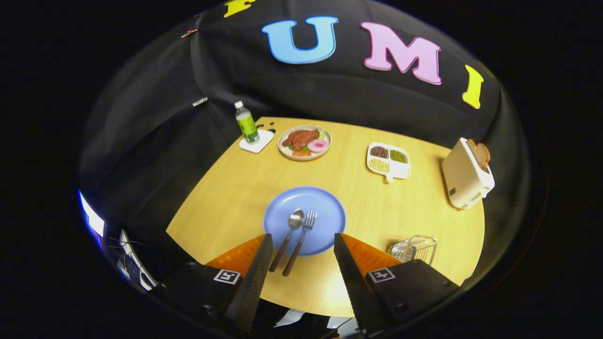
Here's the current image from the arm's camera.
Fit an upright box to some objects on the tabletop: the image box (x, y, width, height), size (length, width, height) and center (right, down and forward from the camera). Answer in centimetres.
white divided tray: [367, 142, 44, 41]; [16.3, 13.6, 1.6]; [29.5, -1.5, 46.8] cm

